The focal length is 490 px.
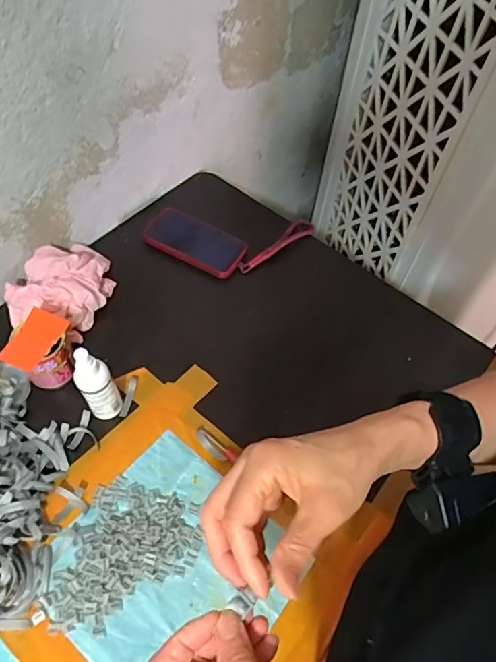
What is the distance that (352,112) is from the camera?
0.955m

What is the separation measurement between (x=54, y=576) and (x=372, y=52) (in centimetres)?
91.4

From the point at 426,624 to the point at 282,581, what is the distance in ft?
0.402

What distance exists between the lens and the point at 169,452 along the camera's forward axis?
60.0 cm

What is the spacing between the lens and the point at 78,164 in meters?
0.677

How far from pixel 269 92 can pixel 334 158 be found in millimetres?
200

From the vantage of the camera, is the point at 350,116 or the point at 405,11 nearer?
the point at 405,11

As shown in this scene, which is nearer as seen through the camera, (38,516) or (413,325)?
(38,516)

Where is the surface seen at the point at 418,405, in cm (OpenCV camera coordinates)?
(12.4, 5.4, 35.6)

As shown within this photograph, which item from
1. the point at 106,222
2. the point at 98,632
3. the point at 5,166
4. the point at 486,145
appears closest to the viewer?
the point at 98,632

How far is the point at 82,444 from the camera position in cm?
59.9

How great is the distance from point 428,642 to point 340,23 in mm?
1084

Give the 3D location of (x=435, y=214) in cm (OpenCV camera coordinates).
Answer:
(30.5, -19.0, 80.0)

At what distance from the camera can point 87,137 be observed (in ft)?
2.169

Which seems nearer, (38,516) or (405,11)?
(38,516)

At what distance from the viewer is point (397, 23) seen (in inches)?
29.73

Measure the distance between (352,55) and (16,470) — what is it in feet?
3.028

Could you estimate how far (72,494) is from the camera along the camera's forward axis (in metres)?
0.561

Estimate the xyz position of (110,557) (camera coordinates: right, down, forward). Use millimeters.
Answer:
(-145, 240, 520)

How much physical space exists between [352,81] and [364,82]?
65 mm

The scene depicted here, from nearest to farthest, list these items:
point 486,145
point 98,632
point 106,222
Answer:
point 98,632 → point 486,145 → point 106,222

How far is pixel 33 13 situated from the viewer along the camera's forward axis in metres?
0.516

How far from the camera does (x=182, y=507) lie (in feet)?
1.842
